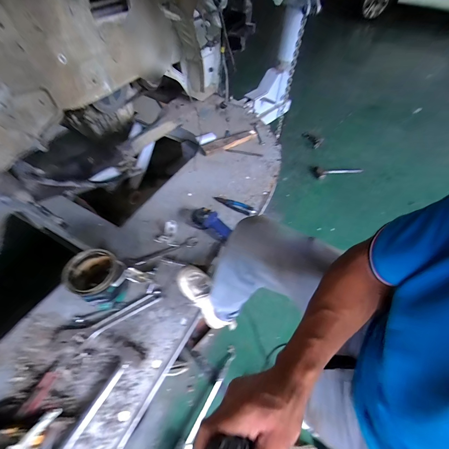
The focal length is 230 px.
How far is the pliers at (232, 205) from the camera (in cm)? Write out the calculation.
Edges: (213, 197), (256, 214)
True span across the view ≈ 22.6 cm
Span in pixels = √((256 − 213)² + (214 − 197)²) = 46 px
Depth = focal length × true span / span in pixels = 230 × 22.6 / 46 = 113.0 cm
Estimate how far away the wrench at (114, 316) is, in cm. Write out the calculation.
Edges: (76, 341), (161, 292)
True span across the view ≈ 34.7 cm
Span in pixels = √((161 − 76)² + (341 − 292)²) = 98 px
Depth = focal length × true span / span in pixels = 230 × 34.7 / 98 = 81.4 cm
